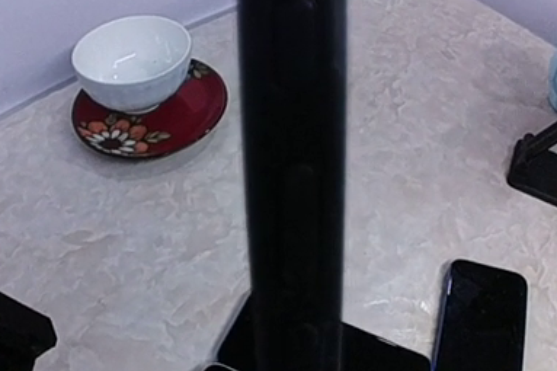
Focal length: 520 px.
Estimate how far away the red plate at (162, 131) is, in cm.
51.3
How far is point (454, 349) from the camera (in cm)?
36.0
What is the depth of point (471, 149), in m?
0.51
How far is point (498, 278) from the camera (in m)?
0.40
